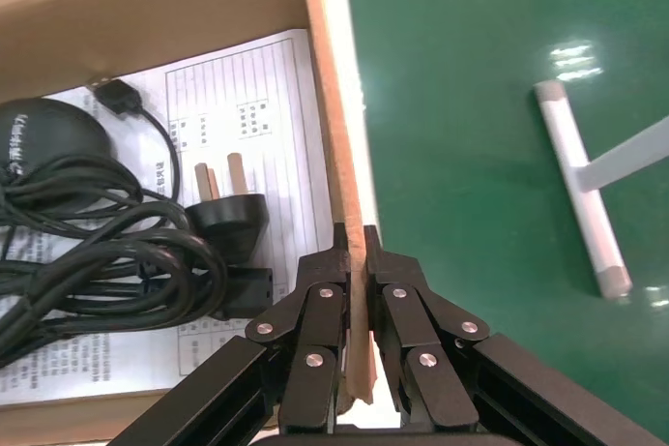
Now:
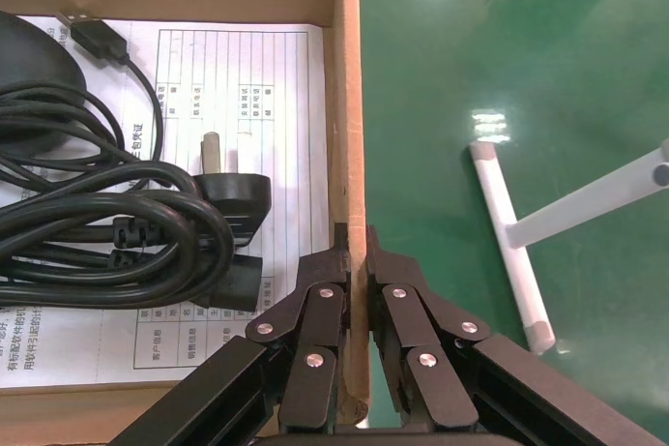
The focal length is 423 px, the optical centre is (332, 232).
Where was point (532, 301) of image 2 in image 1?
[605, 246]
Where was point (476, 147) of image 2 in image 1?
[542, 88]
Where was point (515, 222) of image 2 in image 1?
[586, 163]
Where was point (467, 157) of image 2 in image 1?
[533, 99]
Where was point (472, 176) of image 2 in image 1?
[538, 119]
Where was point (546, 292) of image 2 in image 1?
[622, 236]
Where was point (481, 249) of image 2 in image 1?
[549, 194]
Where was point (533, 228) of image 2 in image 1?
[605, 170]
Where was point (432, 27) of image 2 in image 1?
out of view
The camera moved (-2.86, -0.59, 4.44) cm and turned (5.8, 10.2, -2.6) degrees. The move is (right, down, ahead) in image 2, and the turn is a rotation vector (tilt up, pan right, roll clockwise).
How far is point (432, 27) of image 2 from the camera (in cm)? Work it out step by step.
Match in image 1: out of view, so can't triangulate
Estimated depth ≈ 103.8 cm
